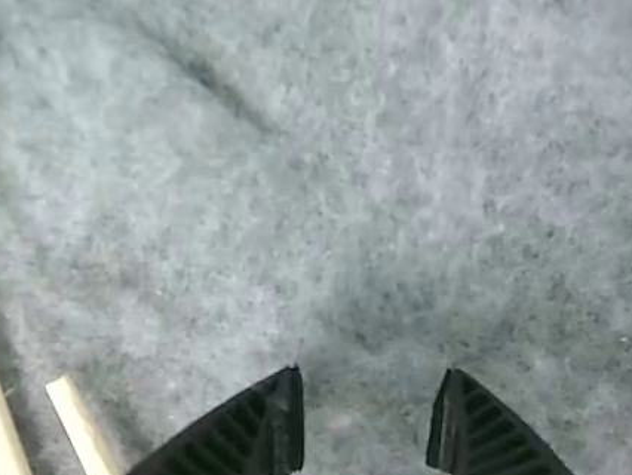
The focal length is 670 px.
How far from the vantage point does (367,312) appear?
0.127 meters

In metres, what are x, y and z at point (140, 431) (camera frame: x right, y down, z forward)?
(-0.034, 0.038, 0.131)

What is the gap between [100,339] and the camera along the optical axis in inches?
5.02

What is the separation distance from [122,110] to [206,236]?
2.6 cm

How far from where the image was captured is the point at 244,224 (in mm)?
124

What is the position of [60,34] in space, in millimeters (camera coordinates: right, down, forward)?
(-43, -34, 119)

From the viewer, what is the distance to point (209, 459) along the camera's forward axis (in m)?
0.094

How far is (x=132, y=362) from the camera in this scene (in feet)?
0.421

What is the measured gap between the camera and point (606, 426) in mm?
131

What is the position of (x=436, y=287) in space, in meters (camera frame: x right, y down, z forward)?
(0.023, 0.009, 0.126)

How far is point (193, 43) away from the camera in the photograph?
0.119 m

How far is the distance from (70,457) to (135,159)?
60mm

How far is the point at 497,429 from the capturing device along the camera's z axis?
112mm

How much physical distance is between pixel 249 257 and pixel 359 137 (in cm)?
3.0

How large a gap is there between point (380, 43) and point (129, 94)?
0.146 feet

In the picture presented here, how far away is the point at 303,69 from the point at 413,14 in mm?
21

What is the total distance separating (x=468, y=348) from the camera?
12.8 cm

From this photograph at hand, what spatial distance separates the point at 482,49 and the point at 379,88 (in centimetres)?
1.9
